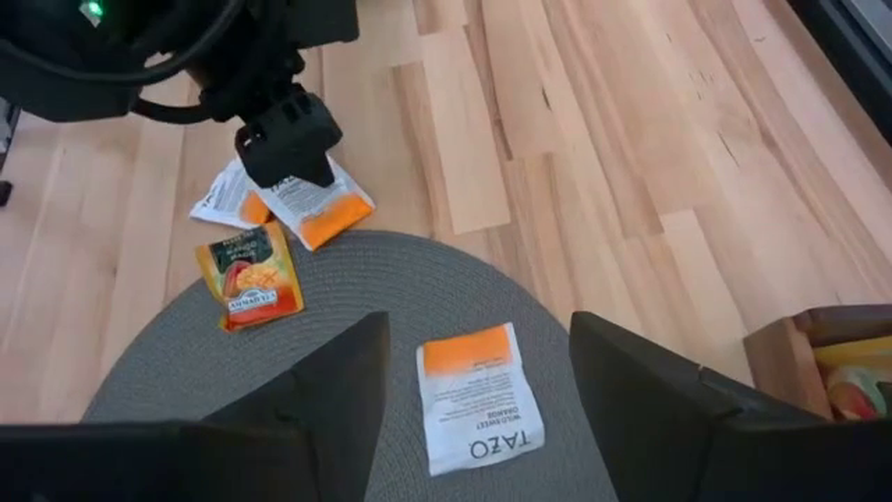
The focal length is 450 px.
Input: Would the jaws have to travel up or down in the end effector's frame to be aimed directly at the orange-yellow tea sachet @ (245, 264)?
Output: down
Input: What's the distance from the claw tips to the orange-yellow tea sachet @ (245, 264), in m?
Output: 0.273 meters
